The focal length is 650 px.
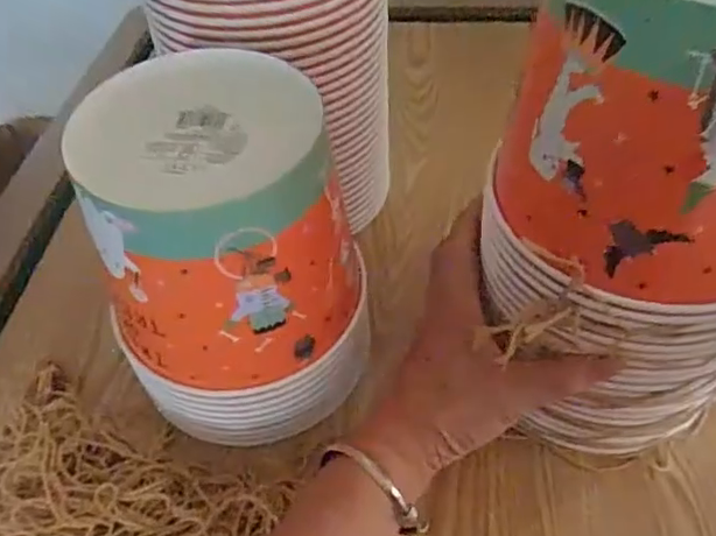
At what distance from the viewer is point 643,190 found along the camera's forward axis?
0.26 meters

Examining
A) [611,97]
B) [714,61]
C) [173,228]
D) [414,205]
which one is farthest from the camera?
[414,205]

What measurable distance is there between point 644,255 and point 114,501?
30.5 cm

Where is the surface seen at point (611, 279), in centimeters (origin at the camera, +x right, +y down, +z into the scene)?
(11.4, 0.5, 29.3)

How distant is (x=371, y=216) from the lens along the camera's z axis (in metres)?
0.54

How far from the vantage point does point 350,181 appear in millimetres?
513

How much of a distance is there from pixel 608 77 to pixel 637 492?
0.863ft

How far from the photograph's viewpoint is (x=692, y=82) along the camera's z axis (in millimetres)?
226

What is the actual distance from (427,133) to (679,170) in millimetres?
372

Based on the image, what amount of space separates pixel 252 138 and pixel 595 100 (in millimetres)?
163

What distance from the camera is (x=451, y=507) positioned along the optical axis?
0.39m

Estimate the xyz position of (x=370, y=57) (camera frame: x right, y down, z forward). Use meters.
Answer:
(0.009, -0.154, 0.475)

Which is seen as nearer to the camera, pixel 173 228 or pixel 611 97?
pixel 611 97

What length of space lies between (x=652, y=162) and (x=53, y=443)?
353mm

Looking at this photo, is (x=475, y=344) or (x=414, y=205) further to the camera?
(x=414, y=205)

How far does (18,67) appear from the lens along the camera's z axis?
1125 millimetres

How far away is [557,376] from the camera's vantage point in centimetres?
33.8

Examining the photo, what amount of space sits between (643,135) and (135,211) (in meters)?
0.21

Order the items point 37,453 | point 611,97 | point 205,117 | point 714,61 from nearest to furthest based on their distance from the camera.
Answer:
1. point 714,61
2. point 611,97
3. point 205,117
4. point 37,453

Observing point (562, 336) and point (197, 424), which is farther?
point (197, 424)

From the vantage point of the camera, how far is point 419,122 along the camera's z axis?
0.61m

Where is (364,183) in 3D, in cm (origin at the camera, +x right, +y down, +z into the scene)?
(0.5, -6.8, 52.4)

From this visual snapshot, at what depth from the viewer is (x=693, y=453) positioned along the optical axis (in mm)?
404
